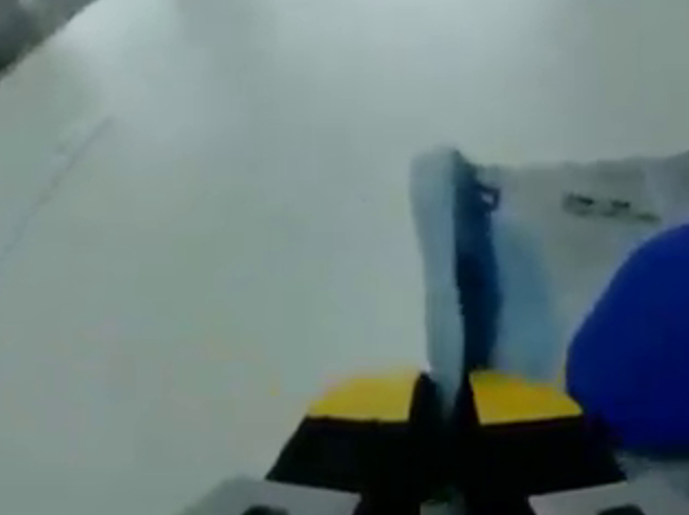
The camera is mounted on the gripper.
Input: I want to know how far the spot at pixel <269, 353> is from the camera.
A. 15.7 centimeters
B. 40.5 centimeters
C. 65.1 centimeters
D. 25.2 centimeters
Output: A
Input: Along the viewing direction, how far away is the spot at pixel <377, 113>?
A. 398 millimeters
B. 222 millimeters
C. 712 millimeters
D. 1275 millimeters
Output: B
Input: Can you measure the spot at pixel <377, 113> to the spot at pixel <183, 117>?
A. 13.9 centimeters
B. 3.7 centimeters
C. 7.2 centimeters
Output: A
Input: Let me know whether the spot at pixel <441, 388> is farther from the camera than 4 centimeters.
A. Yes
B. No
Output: A
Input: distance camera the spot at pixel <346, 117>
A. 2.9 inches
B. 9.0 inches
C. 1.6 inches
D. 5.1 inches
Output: B
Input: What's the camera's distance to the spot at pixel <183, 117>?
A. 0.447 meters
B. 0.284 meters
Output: B
